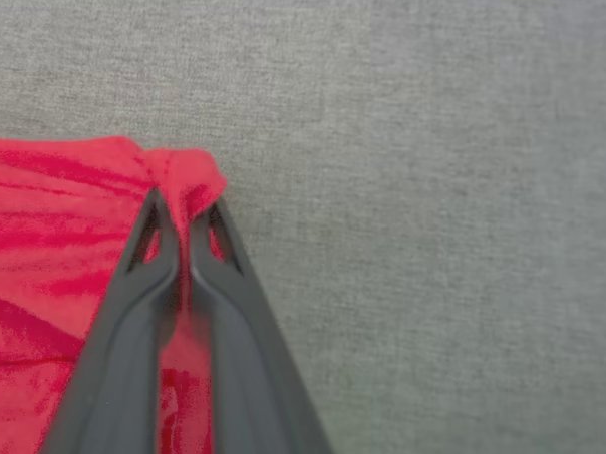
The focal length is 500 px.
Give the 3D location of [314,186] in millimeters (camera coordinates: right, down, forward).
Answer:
(4, -14, 172)

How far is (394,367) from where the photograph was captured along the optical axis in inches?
6.61

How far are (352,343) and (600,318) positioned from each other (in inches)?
2.93

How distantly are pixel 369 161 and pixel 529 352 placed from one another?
0.074 metres

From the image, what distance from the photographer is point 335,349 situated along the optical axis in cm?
16.7

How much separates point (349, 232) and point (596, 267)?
2.95 inches

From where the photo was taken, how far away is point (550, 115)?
18.5cm

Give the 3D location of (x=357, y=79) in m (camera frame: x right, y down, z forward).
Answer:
(0.019, -0.052, 0.180)

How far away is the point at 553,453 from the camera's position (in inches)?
6.72

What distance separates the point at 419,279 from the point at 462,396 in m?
0.036

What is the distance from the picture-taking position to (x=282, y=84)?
0.177 metres

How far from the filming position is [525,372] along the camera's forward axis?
0.565ft

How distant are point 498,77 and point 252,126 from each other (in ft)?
0.282

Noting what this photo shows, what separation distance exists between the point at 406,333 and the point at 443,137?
6.5 cm

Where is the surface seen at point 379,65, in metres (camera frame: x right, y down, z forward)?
(0.027, -0.058, 0.182)

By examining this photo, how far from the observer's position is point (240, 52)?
7.00 inches

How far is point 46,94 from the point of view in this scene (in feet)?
0.551

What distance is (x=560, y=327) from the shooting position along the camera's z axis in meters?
0.175
